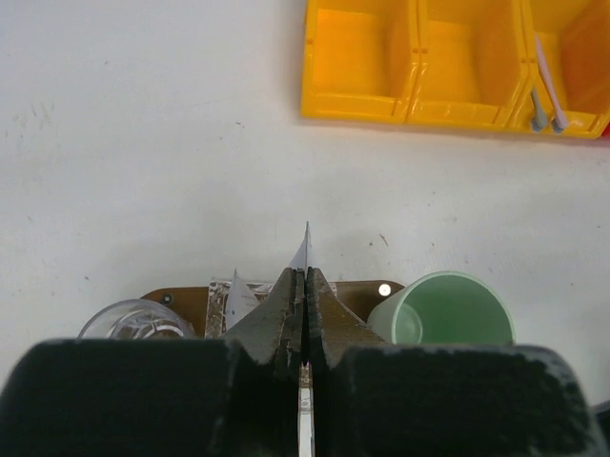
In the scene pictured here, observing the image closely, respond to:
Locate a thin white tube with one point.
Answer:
(305, 249)

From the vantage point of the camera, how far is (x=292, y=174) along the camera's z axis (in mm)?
429

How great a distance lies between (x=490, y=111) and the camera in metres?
0.423

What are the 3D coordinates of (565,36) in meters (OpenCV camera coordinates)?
(0.347, -0.261, 0.492)

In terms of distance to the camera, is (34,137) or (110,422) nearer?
(110,422)

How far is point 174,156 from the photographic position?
1.386 feet

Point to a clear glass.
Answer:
(134,323)

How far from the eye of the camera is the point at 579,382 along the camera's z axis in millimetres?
404

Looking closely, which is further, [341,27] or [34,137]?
[341,27]

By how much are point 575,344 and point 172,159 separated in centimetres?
49.7

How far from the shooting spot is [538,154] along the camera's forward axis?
464 mm

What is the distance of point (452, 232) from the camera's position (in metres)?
0.430

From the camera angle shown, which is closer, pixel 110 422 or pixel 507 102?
pixel 110 422

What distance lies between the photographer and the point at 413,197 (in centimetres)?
43.6

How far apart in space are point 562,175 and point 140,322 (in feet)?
1.659

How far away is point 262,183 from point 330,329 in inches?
13.89

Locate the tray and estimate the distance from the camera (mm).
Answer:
(186, 298), 363 mm

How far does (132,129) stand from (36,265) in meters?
0.178

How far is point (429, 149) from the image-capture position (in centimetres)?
45.2

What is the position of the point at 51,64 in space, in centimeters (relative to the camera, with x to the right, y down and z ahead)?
(-29.9, -19.9, 43.6)
